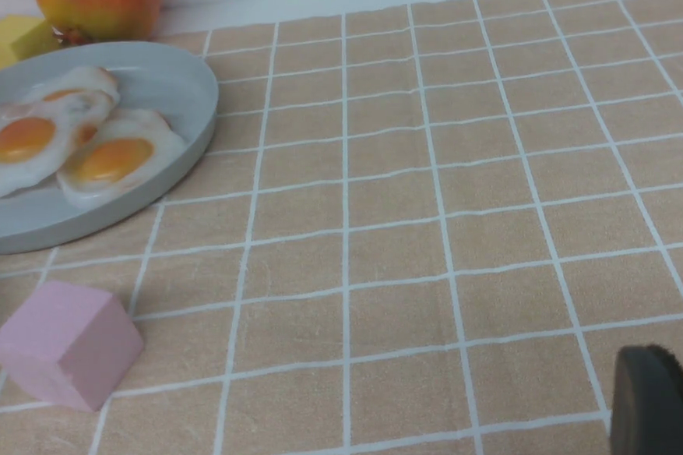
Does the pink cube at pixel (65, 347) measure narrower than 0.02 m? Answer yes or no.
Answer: No
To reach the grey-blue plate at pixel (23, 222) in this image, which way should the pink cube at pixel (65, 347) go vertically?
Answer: Up
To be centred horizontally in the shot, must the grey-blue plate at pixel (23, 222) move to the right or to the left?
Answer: Right
